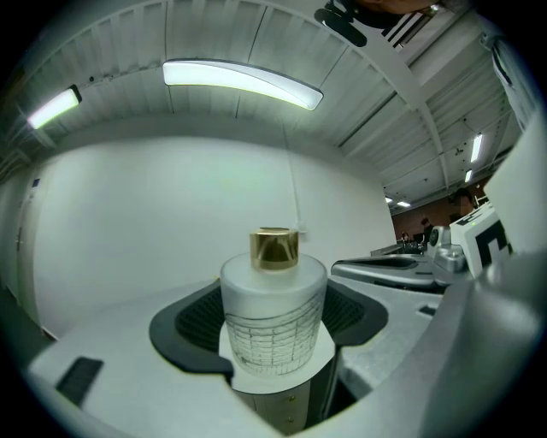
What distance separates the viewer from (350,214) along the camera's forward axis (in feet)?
4.711

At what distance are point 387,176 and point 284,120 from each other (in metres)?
3.116

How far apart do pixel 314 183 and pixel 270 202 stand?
58.3 centimetres

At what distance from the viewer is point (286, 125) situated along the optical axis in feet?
4.774

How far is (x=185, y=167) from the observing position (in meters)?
0.913

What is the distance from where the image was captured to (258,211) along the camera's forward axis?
1.029 m

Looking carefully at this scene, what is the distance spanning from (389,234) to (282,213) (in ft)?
6.573

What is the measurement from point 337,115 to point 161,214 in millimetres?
2099

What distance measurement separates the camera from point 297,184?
1257mm

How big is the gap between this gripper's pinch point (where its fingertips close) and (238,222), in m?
0.884

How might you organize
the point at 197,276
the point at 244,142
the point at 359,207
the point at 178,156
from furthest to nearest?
the point at 359,207 → the point at 244,142 → the point at 178,156 → the point at 197,276

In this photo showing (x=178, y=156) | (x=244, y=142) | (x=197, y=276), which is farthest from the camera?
(x=244, y=142)

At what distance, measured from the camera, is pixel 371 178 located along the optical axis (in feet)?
6.458

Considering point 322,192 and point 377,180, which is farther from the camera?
point 377,180

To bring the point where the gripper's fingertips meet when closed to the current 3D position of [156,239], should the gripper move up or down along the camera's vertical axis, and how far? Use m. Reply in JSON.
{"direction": "down", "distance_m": 0.093}

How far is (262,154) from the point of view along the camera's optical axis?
3.975 ft

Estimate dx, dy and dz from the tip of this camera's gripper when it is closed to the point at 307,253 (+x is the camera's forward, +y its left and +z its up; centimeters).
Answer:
(96.8, -28.7, -25.6)

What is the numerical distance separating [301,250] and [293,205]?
0.403m

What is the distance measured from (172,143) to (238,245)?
112.9 centimetres

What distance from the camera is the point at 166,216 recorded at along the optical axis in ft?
2.538

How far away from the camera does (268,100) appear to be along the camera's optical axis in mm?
1106

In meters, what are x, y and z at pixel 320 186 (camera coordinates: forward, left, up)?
(1.372, -0.533, 0.359)

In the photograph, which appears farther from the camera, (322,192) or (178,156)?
(322,192)

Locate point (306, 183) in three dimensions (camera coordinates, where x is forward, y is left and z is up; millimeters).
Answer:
(1301, -346, 362)

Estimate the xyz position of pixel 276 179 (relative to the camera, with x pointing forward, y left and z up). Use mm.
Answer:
(1182, -30, 366)

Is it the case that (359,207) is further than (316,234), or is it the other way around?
(359,207)

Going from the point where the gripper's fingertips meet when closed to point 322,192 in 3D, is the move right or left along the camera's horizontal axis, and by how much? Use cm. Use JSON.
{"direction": "right", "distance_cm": 53.4}
